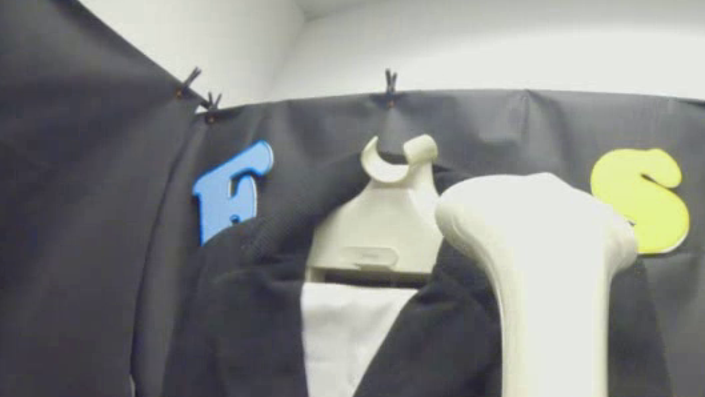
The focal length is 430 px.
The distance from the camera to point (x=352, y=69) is 1989 mm.
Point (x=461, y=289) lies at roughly 250 mm from the camera.
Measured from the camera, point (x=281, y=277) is 315 mm away.
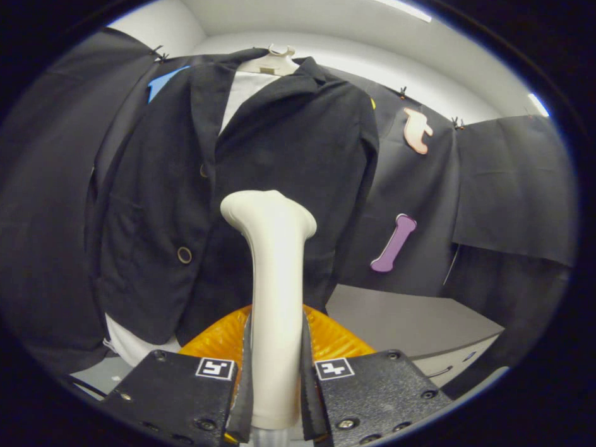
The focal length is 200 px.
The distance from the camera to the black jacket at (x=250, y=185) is 241 mm.
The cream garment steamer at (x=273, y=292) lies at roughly 116 mm from the camera.
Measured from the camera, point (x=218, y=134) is 232 mm away.
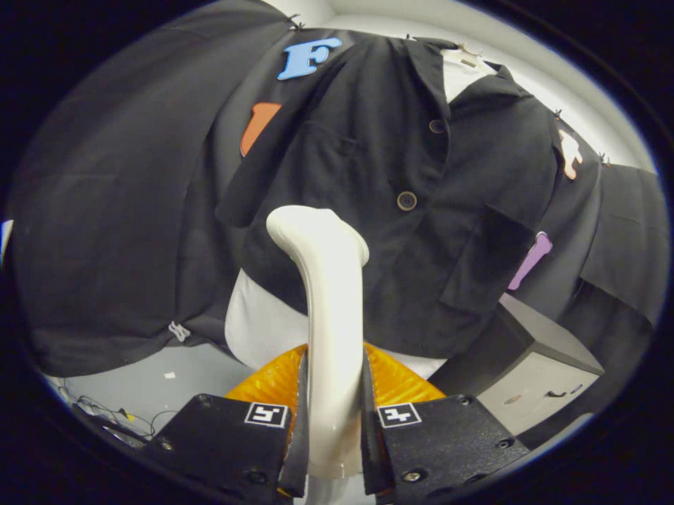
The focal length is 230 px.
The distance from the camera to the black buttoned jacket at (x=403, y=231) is 239 mm.
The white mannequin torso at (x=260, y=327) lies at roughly 275 mm from the camera.
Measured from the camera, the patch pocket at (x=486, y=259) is 232 mm away.
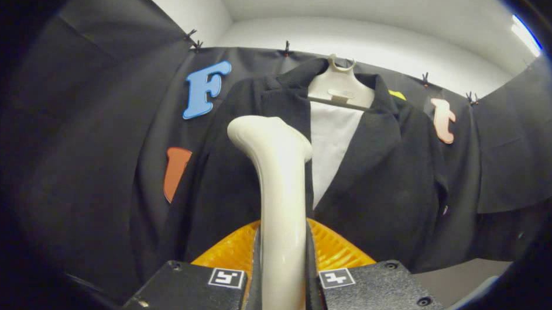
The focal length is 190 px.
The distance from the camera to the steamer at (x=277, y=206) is 120 mm.
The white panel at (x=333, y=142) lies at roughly 250 mm from the camera.
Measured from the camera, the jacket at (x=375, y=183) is 214 mm away.
